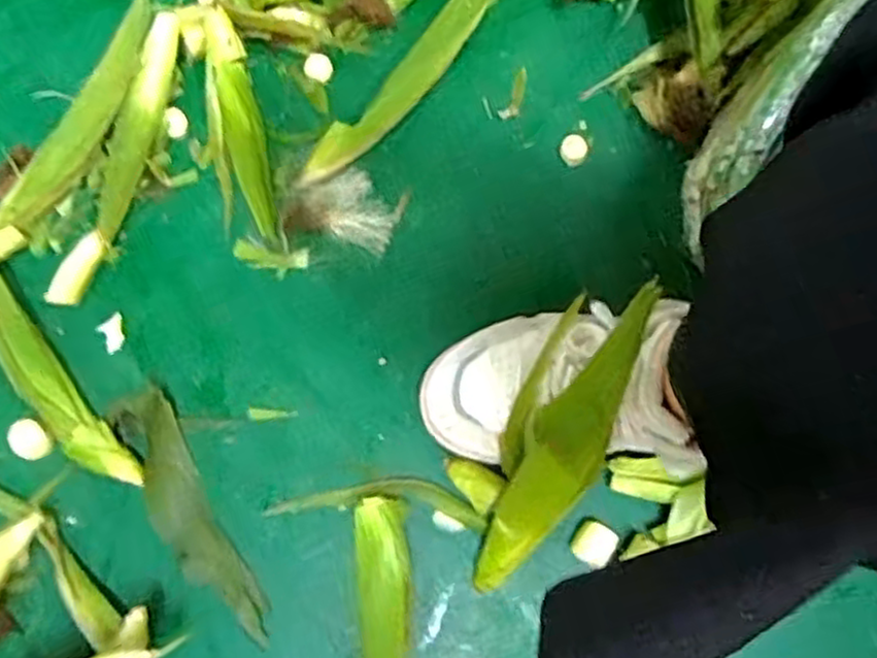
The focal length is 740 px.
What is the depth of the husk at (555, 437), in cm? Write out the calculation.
Edges: (654, 283), (478, 589)
Physical span ≈ 22.6 cm
Apparent span = √((654 - 478)² + (589 - 283)²) = 353 px
Depth = focal length × physical span / apparent span = 740 × 22.6 / 353 = 47.4 cm
